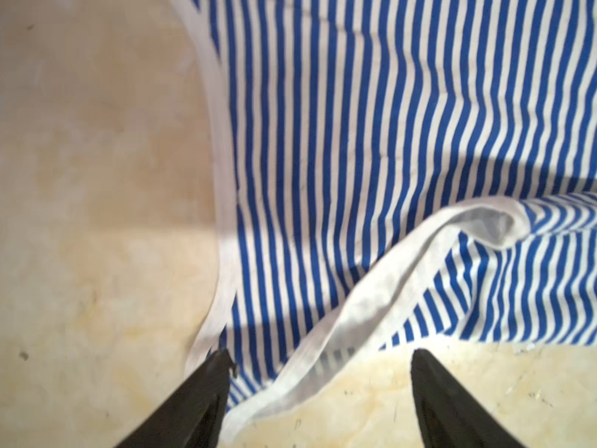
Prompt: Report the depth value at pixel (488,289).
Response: 0.153 metres

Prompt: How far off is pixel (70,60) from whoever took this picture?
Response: 0.150 metres

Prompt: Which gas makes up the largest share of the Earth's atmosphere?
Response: Nitrogen

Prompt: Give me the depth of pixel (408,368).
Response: 0.167 metres

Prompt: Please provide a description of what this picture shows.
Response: A blue and white striped cloth with a plain white border lies partly folded on a pale beige, patterned surface, with the dark tips of a gripper visible at the lower edge.

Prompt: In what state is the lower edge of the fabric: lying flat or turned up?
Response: Turned up and partly folded

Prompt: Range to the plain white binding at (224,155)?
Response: 0.153 metres

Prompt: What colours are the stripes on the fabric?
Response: Blue and white

